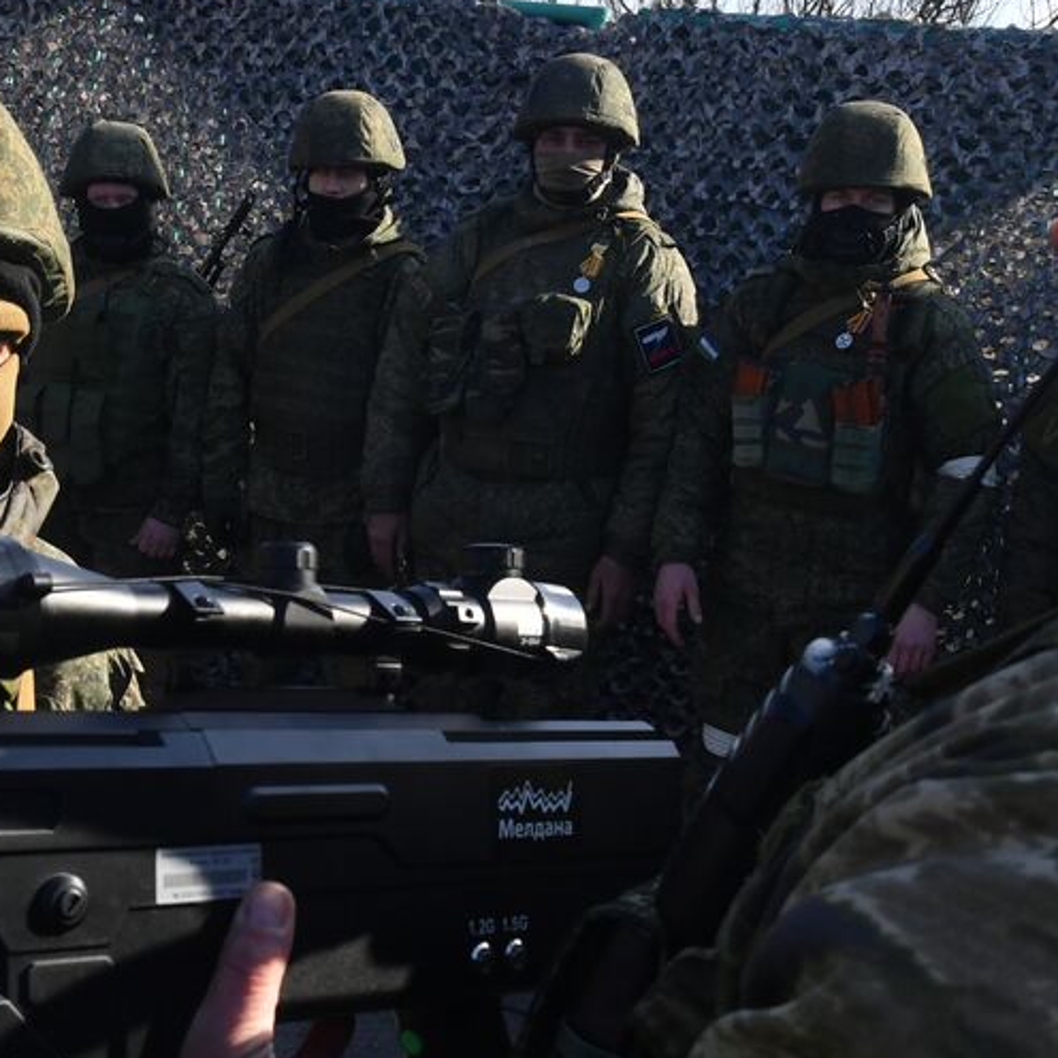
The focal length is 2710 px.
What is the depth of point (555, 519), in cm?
462.9
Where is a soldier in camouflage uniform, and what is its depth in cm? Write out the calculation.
Location: (542, 376)
Endpoints: (489, 704), (591, 54)
Apparent size = √((591 - 489)² + (704 - 54)²) = 658 px
Physical size ≈ 113.0 cm
Depth = focal length · physical size / apparent size = 2710 · 113.0 / 658 = 465.4 cm
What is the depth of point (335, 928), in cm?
150.4
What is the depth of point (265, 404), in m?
5.00
